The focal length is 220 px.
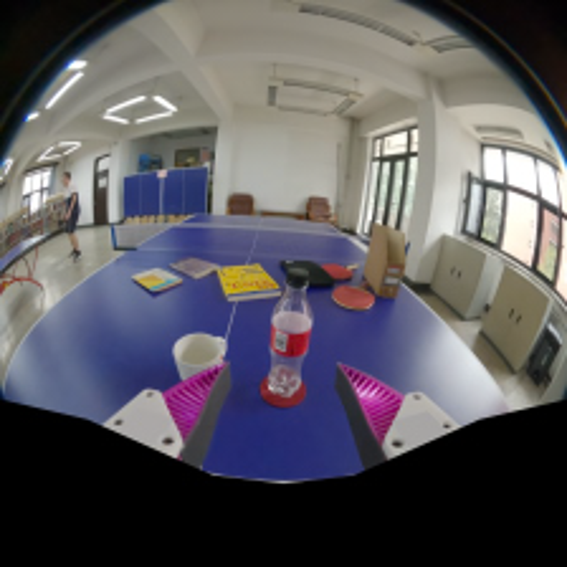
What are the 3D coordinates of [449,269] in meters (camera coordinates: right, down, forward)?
(2.369, -0.190, 2.506)

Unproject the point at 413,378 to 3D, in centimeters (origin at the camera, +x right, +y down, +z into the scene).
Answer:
(31.1, 22.9, 42.6)

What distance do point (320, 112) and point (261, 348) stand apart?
586.3 centimetres

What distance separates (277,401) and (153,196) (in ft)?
22.699

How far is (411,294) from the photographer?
0.875 meters

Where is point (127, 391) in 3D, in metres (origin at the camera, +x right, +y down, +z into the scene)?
(-0.314, 0.218, 0.318)

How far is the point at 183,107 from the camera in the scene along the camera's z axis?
13.978 ft

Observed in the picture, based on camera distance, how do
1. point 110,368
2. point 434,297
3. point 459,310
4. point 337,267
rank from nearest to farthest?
point 110,368 → point 337,267 → point 459,310 → point 434,297

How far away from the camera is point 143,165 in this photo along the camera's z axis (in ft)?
20.161

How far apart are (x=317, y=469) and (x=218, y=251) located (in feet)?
3.631

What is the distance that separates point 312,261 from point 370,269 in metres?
0.293

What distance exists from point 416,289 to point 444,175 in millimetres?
1816

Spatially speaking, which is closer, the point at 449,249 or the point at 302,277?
the point at 302,277

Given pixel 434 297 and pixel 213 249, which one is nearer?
pixel 213 249

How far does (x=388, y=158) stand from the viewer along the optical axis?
167.91 inches

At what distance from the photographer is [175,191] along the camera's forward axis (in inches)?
212.69

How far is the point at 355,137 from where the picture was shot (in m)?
5.402

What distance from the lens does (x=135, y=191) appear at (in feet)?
17.074

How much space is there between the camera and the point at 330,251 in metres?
1.363

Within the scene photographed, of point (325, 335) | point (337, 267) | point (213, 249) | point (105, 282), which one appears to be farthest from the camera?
point (213, 249)

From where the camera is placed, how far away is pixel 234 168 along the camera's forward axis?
5567mm

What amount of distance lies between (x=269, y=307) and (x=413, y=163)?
15.106 ft

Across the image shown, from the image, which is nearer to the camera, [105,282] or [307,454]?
[307,454]
